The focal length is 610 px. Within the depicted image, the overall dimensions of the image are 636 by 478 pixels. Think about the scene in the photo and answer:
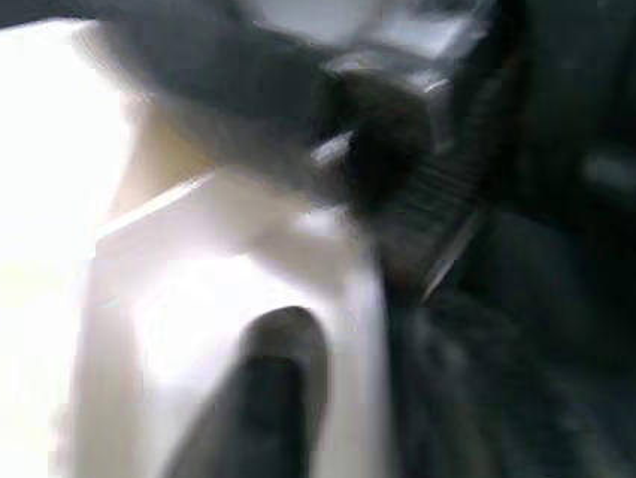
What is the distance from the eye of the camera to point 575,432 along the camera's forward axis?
0.06 m

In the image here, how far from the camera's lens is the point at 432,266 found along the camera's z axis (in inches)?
3.64

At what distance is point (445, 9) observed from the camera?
2.98 inches

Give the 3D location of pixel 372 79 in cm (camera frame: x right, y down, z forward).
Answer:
(0.7, -1.9, 7.4)

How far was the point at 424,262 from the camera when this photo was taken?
0.300ft

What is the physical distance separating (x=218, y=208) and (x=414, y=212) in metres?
0.05

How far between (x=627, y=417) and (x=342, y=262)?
0.187 ft

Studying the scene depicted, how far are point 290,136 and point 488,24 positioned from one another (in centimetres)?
2.8

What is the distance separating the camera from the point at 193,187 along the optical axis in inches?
4.57

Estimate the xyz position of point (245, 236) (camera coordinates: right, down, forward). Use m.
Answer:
(-0.015, 0.000, 0.124)

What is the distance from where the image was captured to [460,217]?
9.1 centimetres

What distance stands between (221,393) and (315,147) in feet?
0.11

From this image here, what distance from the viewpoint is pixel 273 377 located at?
7.6 cm

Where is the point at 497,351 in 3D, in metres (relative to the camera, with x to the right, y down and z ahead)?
(0.023, 0.015, 0.077)

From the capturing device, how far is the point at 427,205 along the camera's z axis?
0.09 m

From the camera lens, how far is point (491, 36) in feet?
0.25

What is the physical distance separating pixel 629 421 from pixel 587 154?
4.8 cm

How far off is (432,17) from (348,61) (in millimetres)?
12
